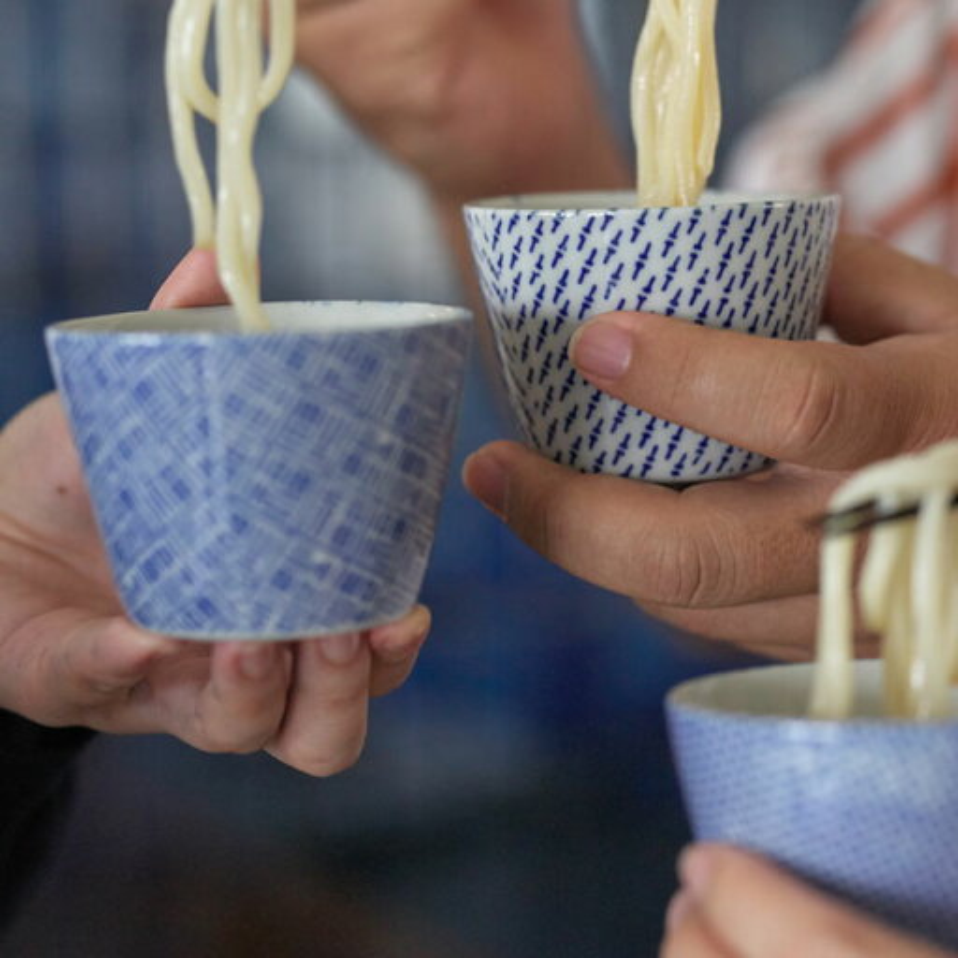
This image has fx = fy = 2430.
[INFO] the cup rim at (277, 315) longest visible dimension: 8.9 cm
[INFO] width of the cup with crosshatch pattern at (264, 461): 6.9 cm
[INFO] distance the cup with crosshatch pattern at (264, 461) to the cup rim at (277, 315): 6.7 cm
